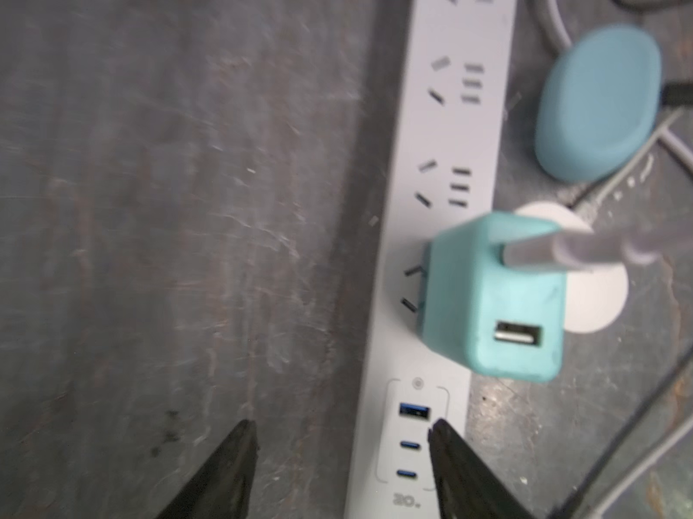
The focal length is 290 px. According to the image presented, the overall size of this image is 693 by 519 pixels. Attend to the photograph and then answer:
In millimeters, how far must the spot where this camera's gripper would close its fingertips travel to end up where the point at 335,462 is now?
72

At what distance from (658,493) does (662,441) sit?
0.024 meters

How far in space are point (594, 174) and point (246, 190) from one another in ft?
0.553

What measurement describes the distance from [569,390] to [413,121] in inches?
5.71

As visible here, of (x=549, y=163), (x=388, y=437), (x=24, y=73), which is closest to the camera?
(x=388, y=437)

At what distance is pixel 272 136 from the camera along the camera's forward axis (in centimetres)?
15.7

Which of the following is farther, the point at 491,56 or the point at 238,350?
the point at 238,350

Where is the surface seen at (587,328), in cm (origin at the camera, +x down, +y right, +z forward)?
(2.8, 10.2, 12.5)

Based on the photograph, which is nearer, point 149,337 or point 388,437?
point 388,437

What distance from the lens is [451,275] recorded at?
3.45 inches

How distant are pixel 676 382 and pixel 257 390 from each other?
0.689 ft

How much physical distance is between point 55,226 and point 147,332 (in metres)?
0.078

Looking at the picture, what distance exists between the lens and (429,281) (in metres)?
0.104

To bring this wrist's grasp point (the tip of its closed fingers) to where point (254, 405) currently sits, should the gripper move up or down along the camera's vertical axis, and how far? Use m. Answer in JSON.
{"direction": "down", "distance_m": 0.021}

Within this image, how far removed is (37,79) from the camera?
0.165 meters

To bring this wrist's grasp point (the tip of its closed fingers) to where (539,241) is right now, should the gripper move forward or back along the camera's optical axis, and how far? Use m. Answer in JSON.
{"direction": "back", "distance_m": 0.029}

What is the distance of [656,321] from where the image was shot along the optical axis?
14.7 centimetres

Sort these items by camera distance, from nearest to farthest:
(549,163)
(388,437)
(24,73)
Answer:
(388,437), (549,163), (24,73)

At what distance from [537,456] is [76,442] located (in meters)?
0.244

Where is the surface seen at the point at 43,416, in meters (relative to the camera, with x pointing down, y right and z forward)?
(0.081, -0.168, 0.157)

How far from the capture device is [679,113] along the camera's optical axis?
5.94 inches

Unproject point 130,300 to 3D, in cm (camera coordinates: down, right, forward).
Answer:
(2.1, -11.9, 15.7)

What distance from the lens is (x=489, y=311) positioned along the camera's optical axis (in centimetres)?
7.4

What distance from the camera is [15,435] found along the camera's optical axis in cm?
15.7

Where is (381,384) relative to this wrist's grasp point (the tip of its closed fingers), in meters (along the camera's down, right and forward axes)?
(-0.003, 0.016, 0.026)

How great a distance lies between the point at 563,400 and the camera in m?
0.147
